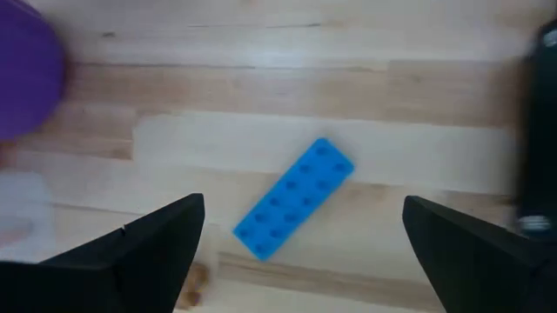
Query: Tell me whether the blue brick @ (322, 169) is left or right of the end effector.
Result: Right
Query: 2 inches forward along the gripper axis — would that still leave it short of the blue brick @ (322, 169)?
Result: Yes
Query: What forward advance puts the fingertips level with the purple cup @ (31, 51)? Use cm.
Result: 11.6 centimetres
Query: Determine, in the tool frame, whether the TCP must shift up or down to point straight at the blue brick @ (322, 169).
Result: Down
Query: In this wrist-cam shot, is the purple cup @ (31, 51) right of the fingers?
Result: No
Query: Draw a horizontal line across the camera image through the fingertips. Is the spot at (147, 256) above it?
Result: No
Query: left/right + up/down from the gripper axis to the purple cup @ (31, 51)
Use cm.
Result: 18.5 centimetres left; 5.6 centimetres up
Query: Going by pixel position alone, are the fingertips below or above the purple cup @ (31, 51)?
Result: Below
